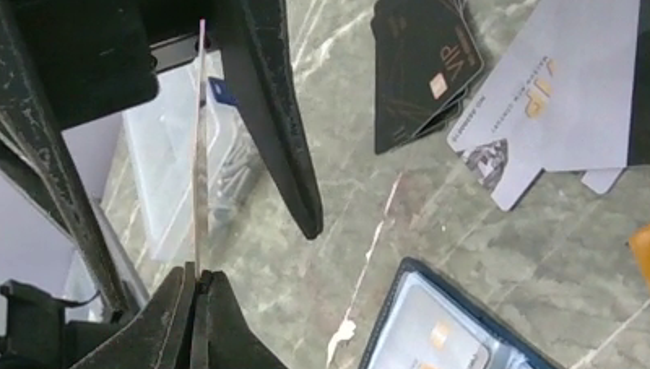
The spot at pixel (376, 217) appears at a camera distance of 38.2 cm.
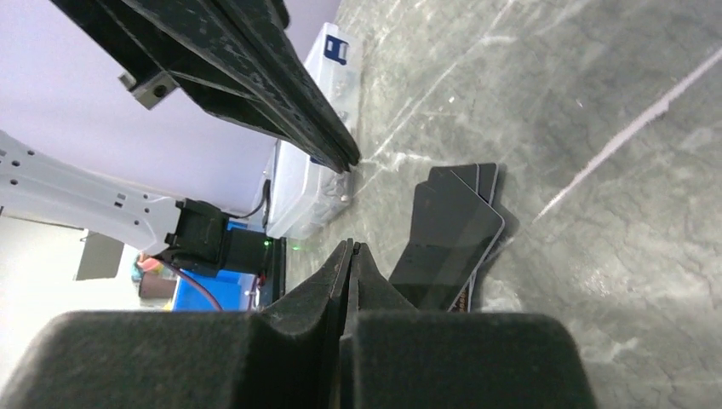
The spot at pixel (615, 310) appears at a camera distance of 11.2 cm.
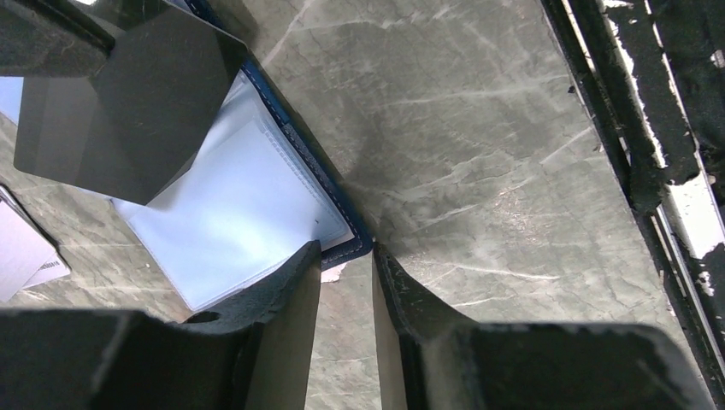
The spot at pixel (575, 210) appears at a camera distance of 12.5 cm.
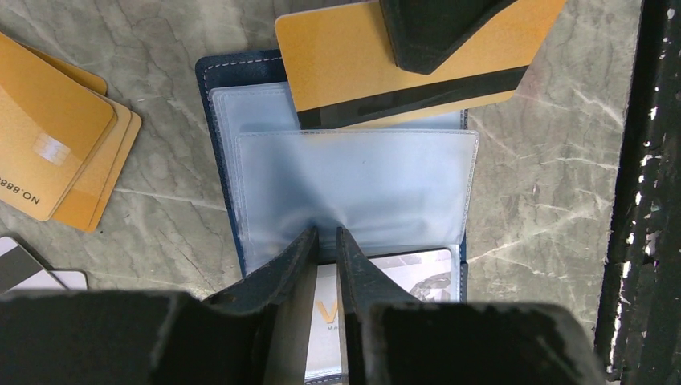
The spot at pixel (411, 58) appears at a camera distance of 10.1 cm.
